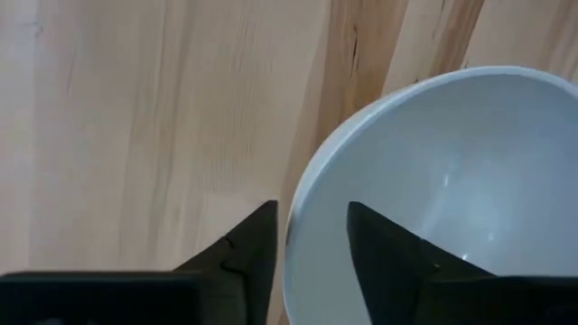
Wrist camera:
What advance is still needed to bring the fingertips level with the white bowl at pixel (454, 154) in millimeters? Roughly is fine. Answer in JSON. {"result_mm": 32}
Please tell me how far I should go up or down in the gripper frame to center on the white bowl. Use millimeters. Roughly is fine. Answer in JSON. Positive means up. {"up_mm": 14}
Give the lateral move that would center the gripper on the white bowl. Use millimeters. Roughly is fine. Answer in JSON. Use signs: + is right. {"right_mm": 66}
